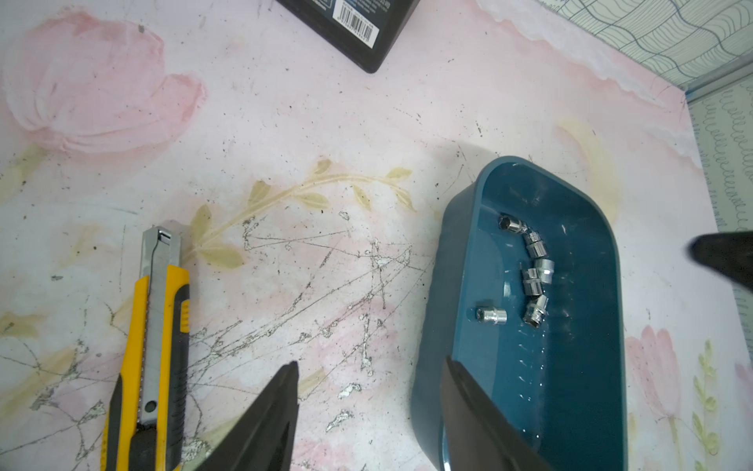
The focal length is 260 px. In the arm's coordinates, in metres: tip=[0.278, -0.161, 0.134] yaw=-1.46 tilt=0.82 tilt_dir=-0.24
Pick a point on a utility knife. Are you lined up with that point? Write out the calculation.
Utility knife: at (159, 326)
Spot straight below the gripper: (317, 345)
Offset right in the picture ≈ -0.098 m
Offset up in the picture ≈ 0.015 m
Picture right, in the arm's axes = (cos(yaw), sin(yaw)) = (cos(-1.46), sin(-1.46)) = (0.111, -0.994)
Picture up, in the arm's axes = (-sin(yaw), cos(yaw)) = (0.994, 0.111)
Move = offset right × picture right + offset up × picture up = -0.098 × (0.111, -0.994) + 0.015 × (0.994, 0.111) = (0.004, 0.099) m
New position = tip + move = (0.278, -0.161) + (0.004, 0.099) = (0.282, -0.062) m
Distance to move = √(0.004² + 0.099²) = 0.099 m
Lined up (within 0.02 m)? 0.099 ≥ 0.02, so no
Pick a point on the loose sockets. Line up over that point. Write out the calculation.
Loose sockets: at (534, 269)
Spot straight below the gripper: (317, 345)
Offset right in the picture ≈ 0.219 m
Offset up in the picture ≈ 0.063 m
Picture right, in the arm's axes = (cos(yaw), sin(yaw)) = (cos(-1.46), sin(-1.46)) = (0.111, -0.994)
Picture up, in the arm's axes = (-sin(yaw), cos(yaw)) = (0.994, 0.111)
Move = offset right × picture right + offset up × picture up = 0.219 × (0.111, -0.994) + 0.063 × (0.994, 0.111) = (0.087, -0.211) m
New position = tip + move = (0.278, -0.161) + (0.087, -0.211) = (0.365, -0.372) m
Distance to move = √(0.087² + (-0.211)²) = 0.228 m
Lined up before the move (within 0.02 m)? 0.228 ≥ 0.02, so no
